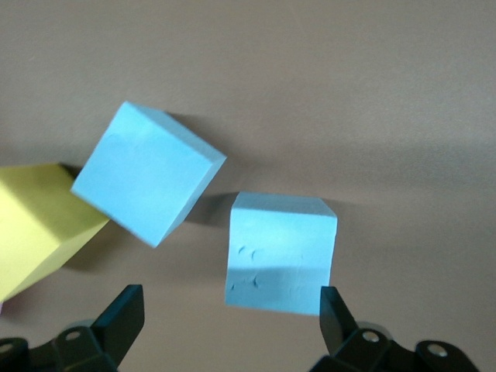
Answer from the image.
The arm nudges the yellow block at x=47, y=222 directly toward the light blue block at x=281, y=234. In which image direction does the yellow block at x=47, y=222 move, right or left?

right

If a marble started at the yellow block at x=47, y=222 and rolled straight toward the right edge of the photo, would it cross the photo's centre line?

yes

